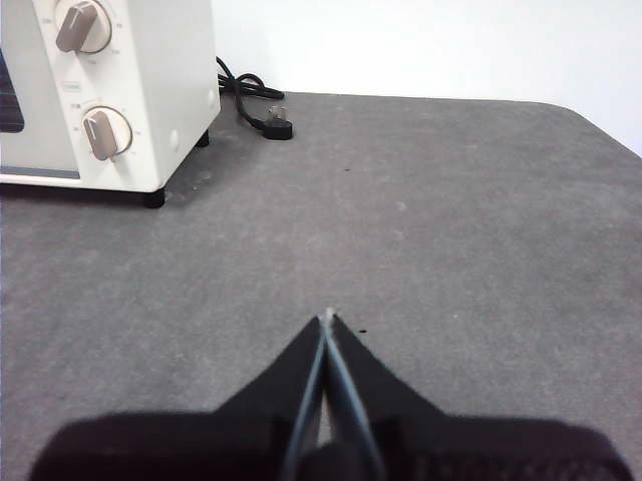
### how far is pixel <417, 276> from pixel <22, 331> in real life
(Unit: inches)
About 10.4 in.

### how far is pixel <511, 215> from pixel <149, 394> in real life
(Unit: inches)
About 13.4 in.

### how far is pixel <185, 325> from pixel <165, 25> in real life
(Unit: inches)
About 9.1 in.

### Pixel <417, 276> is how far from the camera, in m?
That's 0.344 m.

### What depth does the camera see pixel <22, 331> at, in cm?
Pixel <22, 331> sits about 27.5 cm away.

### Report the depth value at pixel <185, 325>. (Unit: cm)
Estimated at 28.8 cm.

